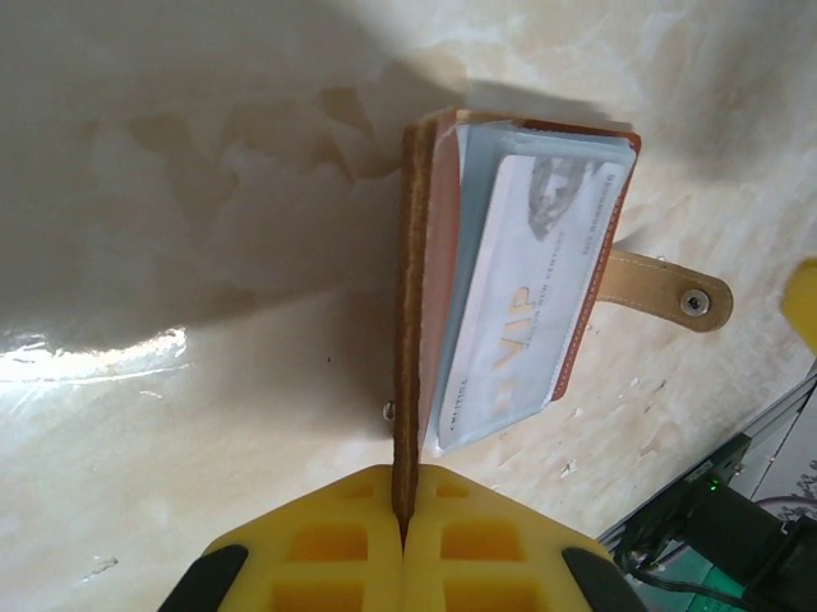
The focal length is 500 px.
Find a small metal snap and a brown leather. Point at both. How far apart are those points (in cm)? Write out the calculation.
Small metal snap: at (693, 300), depth ≈ 17.4 cm
Brown leather: at (642, 283), depth ≈ 18.6 cm
Gap in the image plane ≈ 1.4 cm
Depth gap = 18.6 − 17.4 = 1.2 cm
Total distance = √(gap in the image plane² + depth gap²) = √(1.4² + 1.2²) = 1.8 cm
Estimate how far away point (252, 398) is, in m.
0.124
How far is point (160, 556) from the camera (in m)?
0.129
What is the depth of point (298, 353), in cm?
12.7
